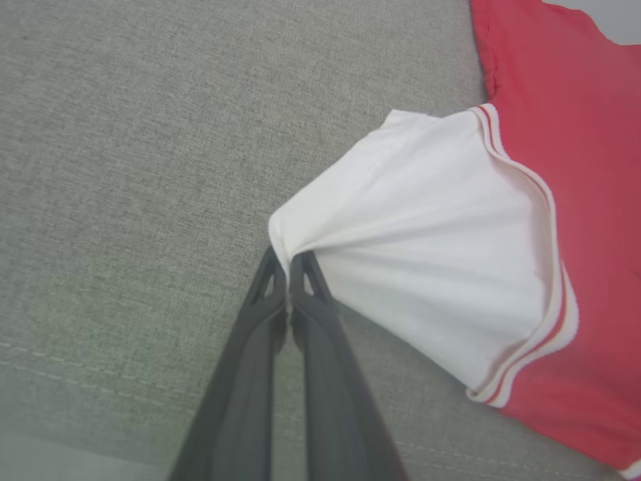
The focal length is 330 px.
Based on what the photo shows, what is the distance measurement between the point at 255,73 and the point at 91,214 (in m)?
0.106

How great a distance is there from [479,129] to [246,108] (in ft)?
0.410

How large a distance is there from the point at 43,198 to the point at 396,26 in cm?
22.8

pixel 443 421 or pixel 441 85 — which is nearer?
pixel 443 421

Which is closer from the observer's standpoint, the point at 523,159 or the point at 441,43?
the point at 523,159

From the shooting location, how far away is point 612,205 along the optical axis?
0.640 ft

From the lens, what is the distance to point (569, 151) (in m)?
0.204

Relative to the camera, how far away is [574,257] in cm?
17.2

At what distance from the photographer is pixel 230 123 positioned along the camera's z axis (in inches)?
5.95

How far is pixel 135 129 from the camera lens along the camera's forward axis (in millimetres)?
138

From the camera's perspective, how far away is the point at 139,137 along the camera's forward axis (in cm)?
13.8

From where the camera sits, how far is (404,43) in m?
0.210

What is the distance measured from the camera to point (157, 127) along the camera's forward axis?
14.1 cm

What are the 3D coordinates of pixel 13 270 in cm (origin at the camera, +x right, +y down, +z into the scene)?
(-11.3, 1.1, 11.0)

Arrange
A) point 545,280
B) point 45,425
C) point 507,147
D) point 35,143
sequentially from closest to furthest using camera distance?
point 45,425, point 35,143, point 545,280, point 507,147

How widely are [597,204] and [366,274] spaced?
0.159m

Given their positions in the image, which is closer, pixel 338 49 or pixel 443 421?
pixel 443 421

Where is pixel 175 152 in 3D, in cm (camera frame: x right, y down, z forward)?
(-6.4, -3.9, 14.0)

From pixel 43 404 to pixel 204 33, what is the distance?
18.3cm

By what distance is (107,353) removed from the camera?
0.111 m

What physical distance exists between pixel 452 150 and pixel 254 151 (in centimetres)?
10.0

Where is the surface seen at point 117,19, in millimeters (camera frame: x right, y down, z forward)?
(-107, -117, 158)

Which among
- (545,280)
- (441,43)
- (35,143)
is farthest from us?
(441,43)
